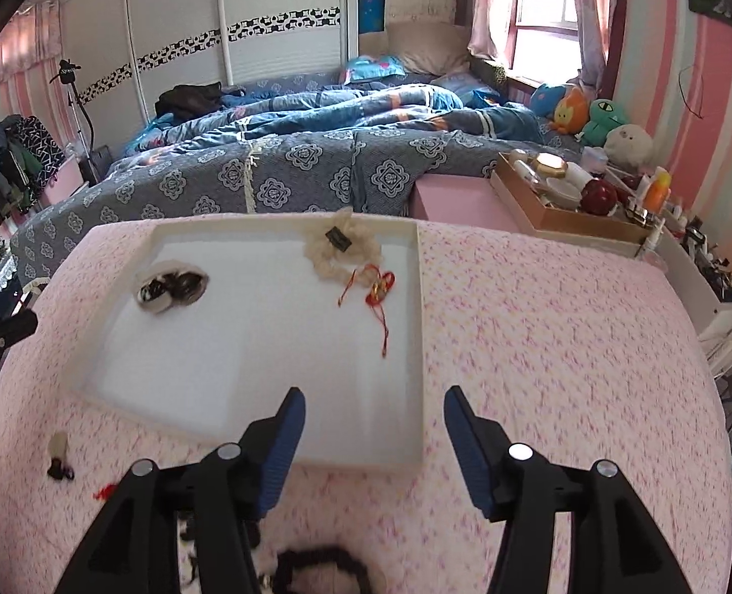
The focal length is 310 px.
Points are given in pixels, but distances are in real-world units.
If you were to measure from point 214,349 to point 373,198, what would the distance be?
1.715ft

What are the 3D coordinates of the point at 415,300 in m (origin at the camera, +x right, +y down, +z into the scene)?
(0.043, 0.003, 0.273)

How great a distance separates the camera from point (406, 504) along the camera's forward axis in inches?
6.73

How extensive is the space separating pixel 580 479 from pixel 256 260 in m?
0.332

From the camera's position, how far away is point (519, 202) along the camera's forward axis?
0.518 meters

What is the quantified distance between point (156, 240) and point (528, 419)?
454mm

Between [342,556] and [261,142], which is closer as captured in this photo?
[342,556]

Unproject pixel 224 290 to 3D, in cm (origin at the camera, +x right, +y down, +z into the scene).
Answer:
(-14.5, -0.8, 29.7)

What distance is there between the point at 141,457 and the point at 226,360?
11.9 cm

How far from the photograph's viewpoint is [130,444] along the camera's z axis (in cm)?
18.4

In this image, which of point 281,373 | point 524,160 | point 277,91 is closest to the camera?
point 281,373

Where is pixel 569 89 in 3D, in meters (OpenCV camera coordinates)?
(0.842, -0.889, 0.876)

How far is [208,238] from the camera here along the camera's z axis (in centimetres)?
34.6

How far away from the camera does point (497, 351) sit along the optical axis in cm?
25.0

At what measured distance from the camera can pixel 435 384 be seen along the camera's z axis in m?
0.232

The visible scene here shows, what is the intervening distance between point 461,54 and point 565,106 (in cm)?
128.3

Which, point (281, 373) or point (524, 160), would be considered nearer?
point (281, 373)

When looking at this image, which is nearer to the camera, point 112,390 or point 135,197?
point 112,390

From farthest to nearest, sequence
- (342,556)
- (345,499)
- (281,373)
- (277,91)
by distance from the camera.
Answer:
(277,91) > (281,373) > (345,499) > (342,556)

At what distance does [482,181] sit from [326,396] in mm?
617

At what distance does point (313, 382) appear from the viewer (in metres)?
0.232

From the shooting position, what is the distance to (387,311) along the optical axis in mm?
276

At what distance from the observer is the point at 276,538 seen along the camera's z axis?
0.153 m
